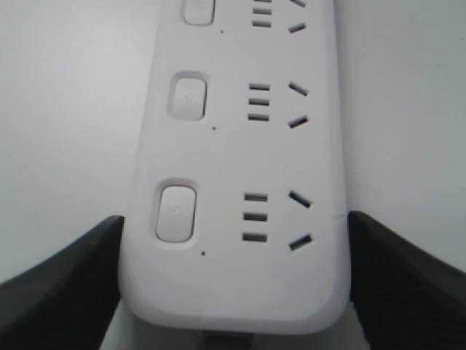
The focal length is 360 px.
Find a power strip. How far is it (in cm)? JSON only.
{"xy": [235, 238], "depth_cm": 10.5}
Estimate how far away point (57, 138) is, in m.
0.157
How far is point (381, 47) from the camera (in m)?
0.183
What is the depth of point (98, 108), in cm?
16.3
